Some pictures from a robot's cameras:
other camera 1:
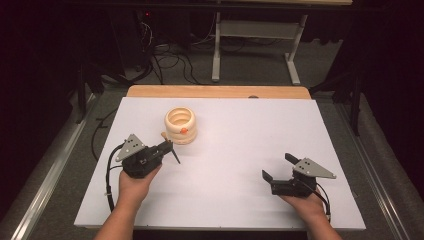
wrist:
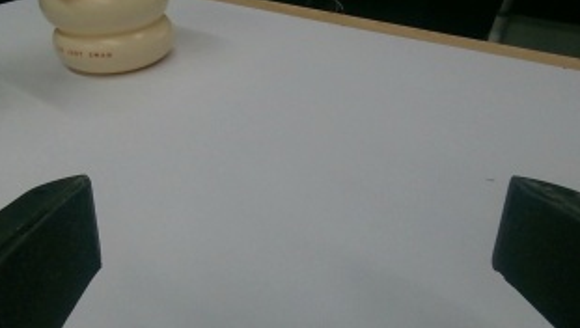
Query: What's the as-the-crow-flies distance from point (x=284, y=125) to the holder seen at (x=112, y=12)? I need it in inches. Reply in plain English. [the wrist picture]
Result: distance from point (x=284, y=125) to the holder seen at (x=112, y=12) is roughly 6.3 inches
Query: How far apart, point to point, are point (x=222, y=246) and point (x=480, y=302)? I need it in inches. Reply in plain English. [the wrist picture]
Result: Point (x=222, y=246) and point (x=480, y=302) sit about 4.3 inches from each other.
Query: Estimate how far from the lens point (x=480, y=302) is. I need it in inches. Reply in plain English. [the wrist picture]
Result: Point (x=480, y=302) has a depth from the camera of 6.4 inches.
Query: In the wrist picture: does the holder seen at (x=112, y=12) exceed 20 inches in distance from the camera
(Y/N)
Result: N
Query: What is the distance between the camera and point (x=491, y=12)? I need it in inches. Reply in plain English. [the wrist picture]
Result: The range from the camera to point (x=491, y=12) is 58.6 inches.
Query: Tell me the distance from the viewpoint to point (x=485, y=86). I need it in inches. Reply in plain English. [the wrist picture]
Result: Along the camera's viewing axis, point (x=485, y=86) is 12.6 inches out.
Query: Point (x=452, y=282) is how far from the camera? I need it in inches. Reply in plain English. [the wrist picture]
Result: In camera coordinates, point (x=452, y=282) has a depth of 6.7 inches.
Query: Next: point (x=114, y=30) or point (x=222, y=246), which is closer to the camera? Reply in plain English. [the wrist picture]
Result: In the depth comparison of point (x=114, y=30) and point (x=222, y=246), the closer one is point (x=222, y=246).
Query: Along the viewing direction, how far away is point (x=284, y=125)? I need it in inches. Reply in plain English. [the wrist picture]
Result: The camera's distance to point (x=284, y=125) comes out to 10.6 inches.
